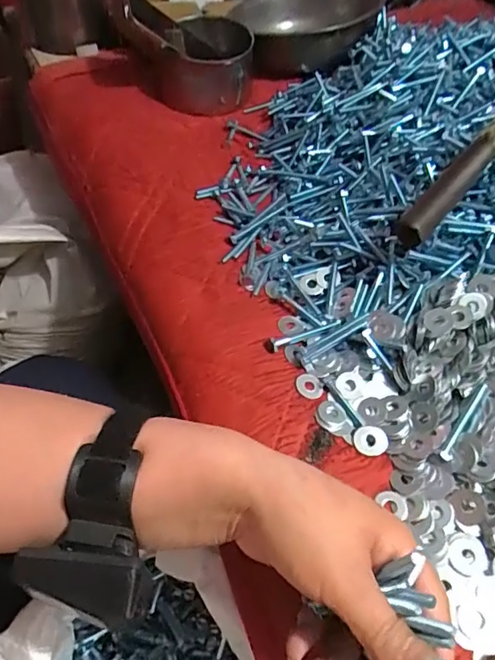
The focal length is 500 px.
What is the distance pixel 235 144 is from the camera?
0.632 meters

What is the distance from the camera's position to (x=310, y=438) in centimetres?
36.4

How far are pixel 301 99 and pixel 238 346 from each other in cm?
40.6

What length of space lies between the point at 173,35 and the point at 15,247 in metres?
0.373

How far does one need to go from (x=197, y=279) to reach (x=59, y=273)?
32.3cm

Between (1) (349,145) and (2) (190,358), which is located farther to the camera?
(1) (349,145)

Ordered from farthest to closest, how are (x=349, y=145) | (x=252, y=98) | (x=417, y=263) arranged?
(x=252, y=98) → (x=349, y=145) → (x=417, y=263)

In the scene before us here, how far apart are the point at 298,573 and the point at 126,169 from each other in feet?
1.525

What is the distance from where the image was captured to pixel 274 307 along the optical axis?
0.440 metres

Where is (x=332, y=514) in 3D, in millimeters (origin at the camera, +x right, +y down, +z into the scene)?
(42, 91, 249)

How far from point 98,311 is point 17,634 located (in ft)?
1.531

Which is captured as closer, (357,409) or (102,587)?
(102,587)

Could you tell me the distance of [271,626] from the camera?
0.294 m

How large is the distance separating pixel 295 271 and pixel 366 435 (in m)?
0.168

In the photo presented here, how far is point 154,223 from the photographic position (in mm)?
508

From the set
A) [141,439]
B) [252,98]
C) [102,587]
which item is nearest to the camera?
[102,587]

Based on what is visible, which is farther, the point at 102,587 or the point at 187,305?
the point at 187,305

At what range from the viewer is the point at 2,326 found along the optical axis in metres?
0.752

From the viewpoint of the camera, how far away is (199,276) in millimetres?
451

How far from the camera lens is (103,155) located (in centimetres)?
59.5

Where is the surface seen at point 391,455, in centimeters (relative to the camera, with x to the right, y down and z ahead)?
(10.2, 8.8, 35.7)

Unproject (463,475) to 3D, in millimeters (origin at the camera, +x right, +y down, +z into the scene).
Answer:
(143, 97, 336)

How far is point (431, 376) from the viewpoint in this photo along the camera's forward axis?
0.373 meters
